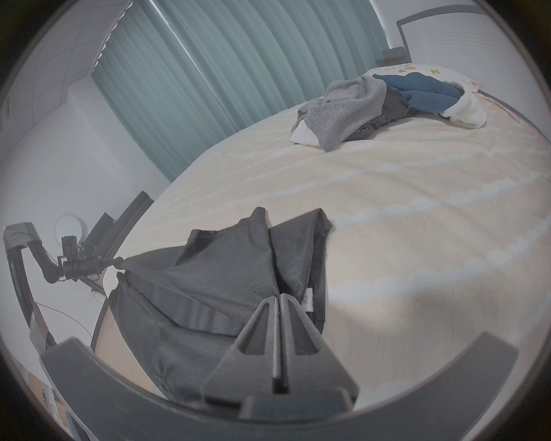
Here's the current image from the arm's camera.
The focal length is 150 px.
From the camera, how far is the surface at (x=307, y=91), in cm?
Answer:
108.2 centimetres
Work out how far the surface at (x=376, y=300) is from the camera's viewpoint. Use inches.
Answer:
3.6 inches
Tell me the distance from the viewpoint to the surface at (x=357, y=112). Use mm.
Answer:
202 millimetres
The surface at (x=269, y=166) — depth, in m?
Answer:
0.325 metres
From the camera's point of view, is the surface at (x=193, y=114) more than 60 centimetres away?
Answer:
Yes
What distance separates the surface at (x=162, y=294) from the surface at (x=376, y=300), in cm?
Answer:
28.1 centimetres
